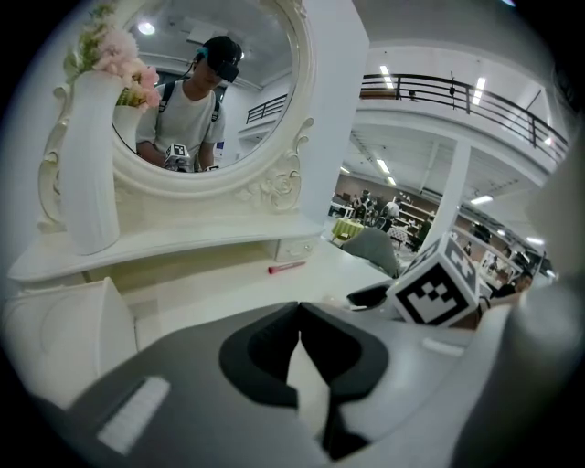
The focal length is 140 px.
Q1. the depth at the surface at (377, 246) in inches?
A1. 41.7 inches

Q2. the depth at the surface at (342, 287) in inches?
A2. 12.9 inches

Q3. the depth at the surface at (227, 183) in inches?
A3. 11.2 inches

Q4. the depth at the surface at (328, 289) in inches?
A4. 12.2 inches

Q5. the depth at the surface at (363, 251) in inches?
A5. 42.9 inches

